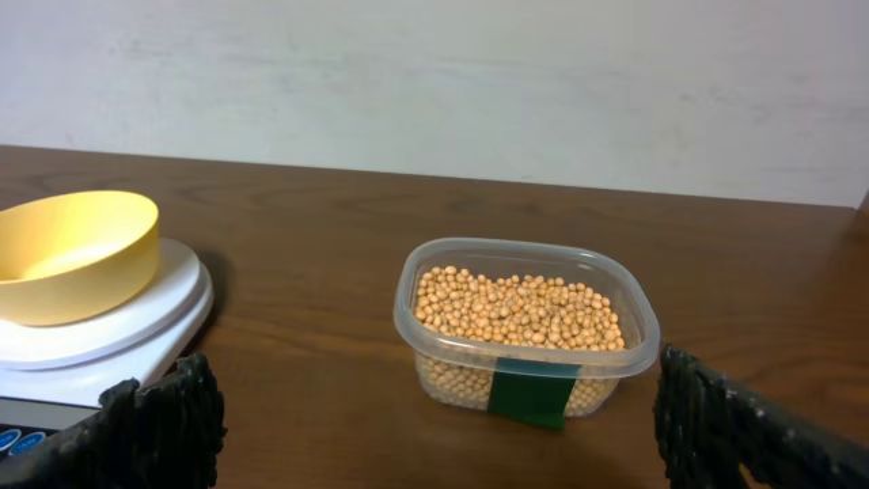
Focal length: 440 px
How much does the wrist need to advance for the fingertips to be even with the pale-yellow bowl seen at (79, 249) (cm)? 23.5 centimetres
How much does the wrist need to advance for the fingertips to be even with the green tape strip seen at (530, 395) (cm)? 13.3 centimetres
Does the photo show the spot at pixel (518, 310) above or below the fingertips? Above
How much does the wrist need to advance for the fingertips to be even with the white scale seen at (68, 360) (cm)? 14.1 centimetres
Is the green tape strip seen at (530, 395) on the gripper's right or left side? Right
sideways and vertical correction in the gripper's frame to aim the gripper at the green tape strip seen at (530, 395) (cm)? Right 6.0 centimetres and down 12.5 centimetres
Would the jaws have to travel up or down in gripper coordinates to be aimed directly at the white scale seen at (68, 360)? Down
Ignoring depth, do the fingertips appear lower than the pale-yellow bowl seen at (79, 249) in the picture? Yes
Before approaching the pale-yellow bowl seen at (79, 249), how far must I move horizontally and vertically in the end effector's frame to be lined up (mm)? Left 277 millimetres and down 76 millimetres
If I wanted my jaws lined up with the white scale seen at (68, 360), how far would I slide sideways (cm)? Left 22.4 centimetres
